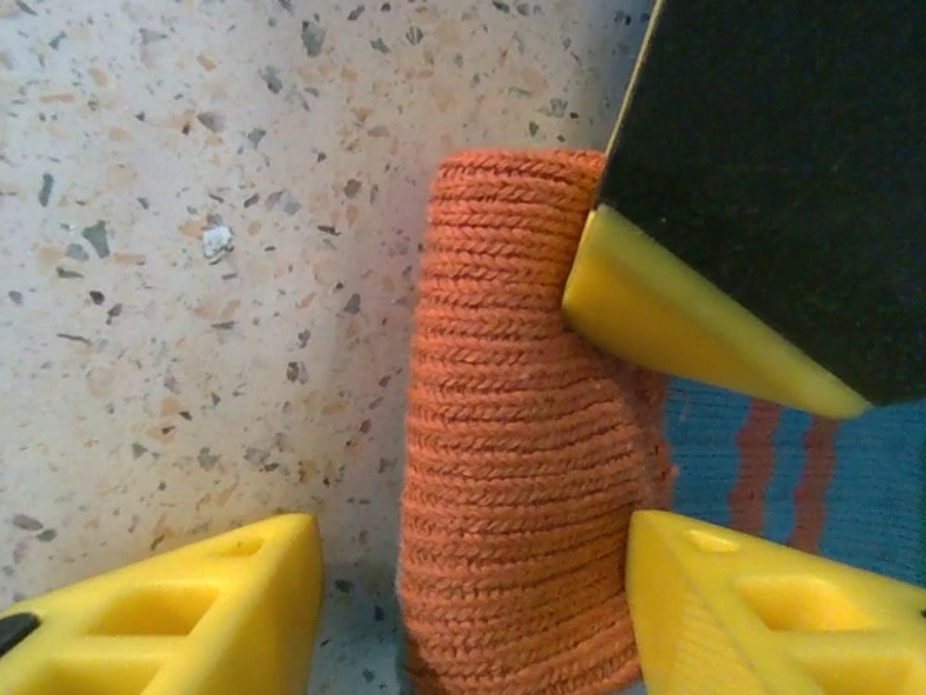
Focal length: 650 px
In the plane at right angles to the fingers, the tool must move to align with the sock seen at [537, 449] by 0.3 inches to the right and 0.6 inches up.
